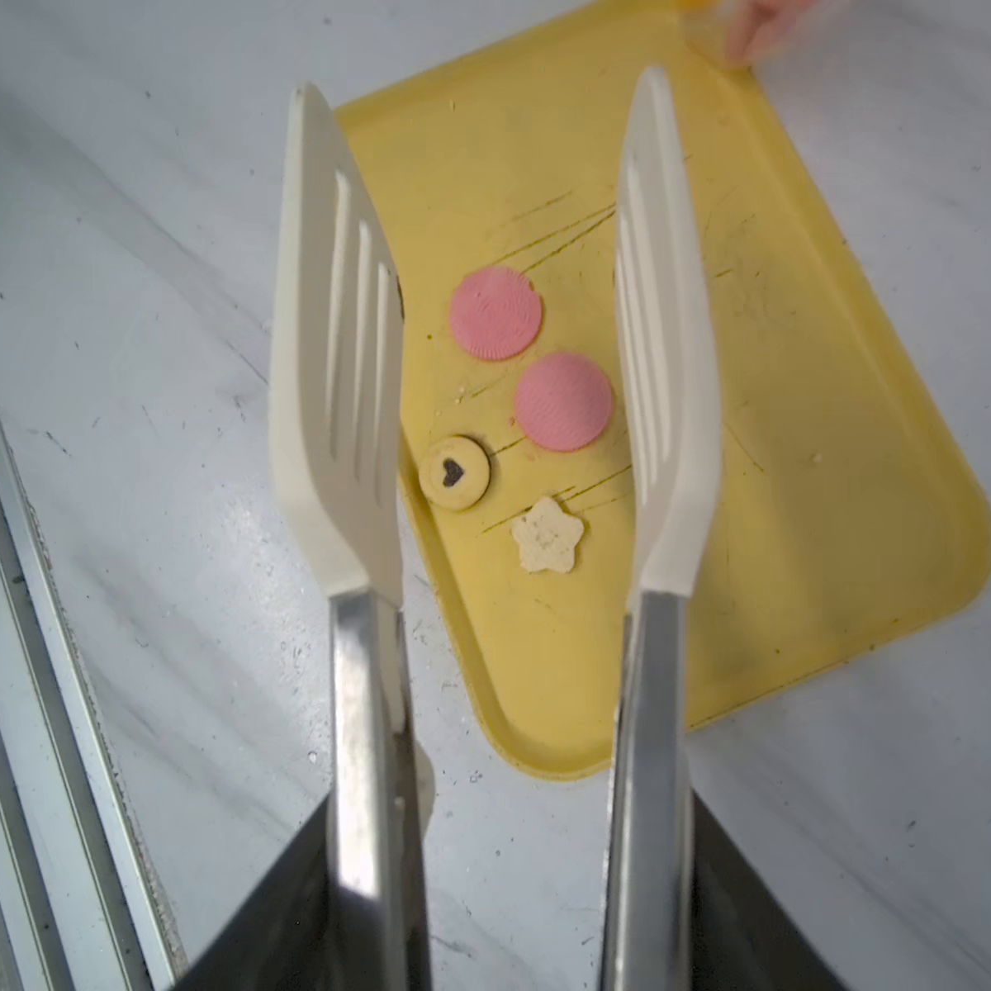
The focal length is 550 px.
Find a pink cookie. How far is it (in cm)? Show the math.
Location: (561, 394)
Endpoints: (564, 353), (564, 451)
Span in the image = 451 - 353 = 98 px
Actual span: about 4.2 cm
Distance from the camera = focal length * actual span / span in the image = 550 * 4.2 / 98 = 23.6 cm
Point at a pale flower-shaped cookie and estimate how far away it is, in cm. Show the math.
Location: (545, 531)
Endpoints: (546, 569), (548, 497)
Span in the image = sqrt((548 - 546)^2 + (569 - 497)^2) = 72 px
Actual span: about 2.9 cm
Distance from the camera = focal length * actual span / span in the image = 550 * 2.9 / 72 = 22.2 cm
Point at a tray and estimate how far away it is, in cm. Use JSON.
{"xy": [854, 528], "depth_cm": 23.4}
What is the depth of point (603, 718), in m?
0.227
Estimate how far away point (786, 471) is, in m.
0.240
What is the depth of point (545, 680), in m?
0.231
